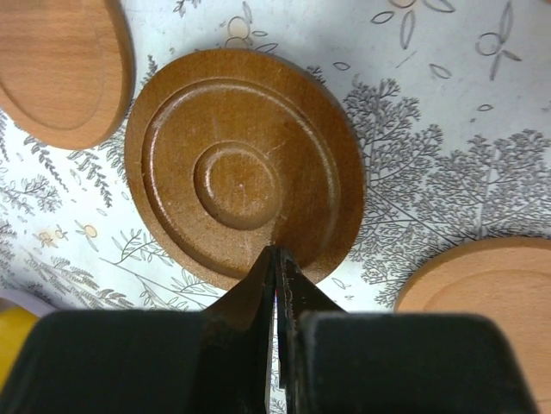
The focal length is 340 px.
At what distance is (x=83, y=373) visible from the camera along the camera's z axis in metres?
0.030

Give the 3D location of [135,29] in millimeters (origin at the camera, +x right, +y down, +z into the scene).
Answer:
(-59, -75, 138)

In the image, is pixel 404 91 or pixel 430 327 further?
pixel 404 91

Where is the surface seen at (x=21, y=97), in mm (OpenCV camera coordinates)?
(-127, -56, 164)

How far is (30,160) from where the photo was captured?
7.46 inches

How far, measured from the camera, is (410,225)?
0.136 metres

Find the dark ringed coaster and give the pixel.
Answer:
(245,164)

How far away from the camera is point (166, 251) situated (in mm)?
169

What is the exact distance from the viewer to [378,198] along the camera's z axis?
13.6 cm

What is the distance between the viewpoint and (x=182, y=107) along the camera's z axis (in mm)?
135

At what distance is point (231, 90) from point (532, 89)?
3.95 inches

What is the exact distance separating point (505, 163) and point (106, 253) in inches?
8.13

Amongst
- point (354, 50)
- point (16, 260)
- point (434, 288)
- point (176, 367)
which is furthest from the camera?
point (16, 260)

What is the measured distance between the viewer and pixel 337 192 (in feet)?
0.425

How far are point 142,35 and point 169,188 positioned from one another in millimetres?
65

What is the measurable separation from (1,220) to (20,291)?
0.177 feet

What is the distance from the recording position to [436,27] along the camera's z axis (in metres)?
0.106

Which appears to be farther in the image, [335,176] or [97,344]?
[335,176]
